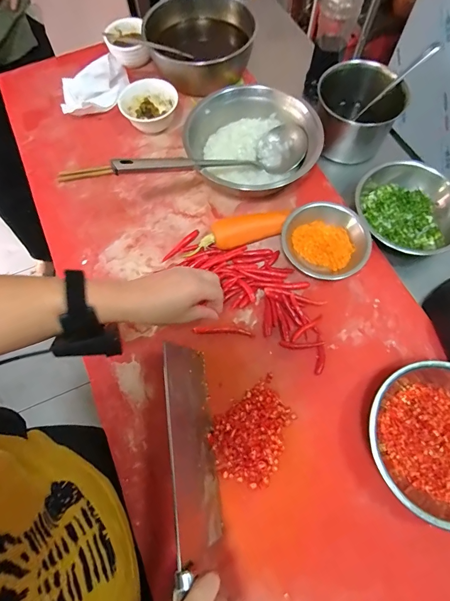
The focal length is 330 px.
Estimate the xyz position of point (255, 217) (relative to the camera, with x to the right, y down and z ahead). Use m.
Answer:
(0.050, -0.138, 0.540)

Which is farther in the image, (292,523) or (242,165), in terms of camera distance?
(242,165)

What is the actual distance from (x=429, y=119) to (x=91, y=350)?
1.530 meters

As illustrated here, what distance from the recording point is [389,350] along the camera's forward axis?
48.7 centimetres

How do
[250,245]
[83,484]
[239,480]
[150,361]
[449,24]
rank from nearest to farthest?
1. [83,484]
2. [239,480]
3. [150,361]
4. [250,245]
5. [449,24]

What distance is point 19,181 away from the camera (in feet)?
3.274

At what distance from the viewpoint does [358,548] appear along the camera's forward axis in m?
0.407

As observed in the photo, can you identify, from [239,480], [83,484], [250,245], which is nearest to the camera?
[83,484]

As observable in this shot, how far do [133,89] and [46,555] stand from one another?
702mm

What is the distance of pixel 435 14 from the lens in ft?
3.677

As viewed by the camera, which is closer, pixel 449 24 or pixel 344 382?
pixel 344 382

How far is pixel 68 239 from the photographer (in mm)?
564

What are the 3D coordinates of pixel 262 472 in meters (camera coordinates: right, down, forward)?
(0.049, 0.222, 0.420)

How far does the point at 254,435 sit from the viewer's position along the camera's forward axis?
17.00 inches

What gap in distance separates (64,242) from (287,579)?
1.909 feet

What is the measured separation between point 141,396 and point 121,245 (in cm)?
25.7

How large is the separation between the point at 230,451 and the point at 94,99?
71.9 cm

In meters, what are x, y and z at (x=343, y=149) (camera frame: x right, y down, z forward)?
(0.231, -0.294, 0.636)

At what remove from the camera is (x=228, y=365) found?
0.485 m

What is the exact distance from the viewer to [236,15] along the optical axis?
2.191 feet

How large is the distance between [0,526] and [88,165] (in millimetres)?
589

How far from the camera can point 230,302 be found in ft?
1.697

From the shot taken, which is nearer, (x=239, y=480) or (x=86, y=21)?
(x=239, y=480)
